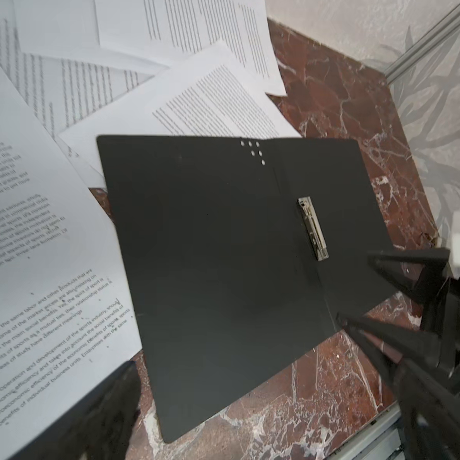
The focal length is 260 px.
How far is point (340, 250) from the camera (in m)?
0.45
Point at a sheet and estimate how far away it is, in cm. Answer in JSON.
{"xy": [161, 28], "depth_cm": 37.5}
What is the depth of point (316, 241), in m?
0.42
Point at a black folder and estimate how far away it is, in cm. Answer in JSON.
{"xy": [238, 299], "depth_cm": 32.6}
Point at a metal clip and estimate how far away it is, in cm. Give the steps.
Pixel: (305, 201)
Edge pixels: (303, 197), (323, 259)
Span in the image = √((323 - 303)² + (259 - 197)²) = 65 px
True span ≈ 10.0 cm
Distance from the camera = focal length · true span / span in the image = 260 · 10.0 / 65 = 40.0 cm
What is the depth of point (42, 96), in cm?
27.0
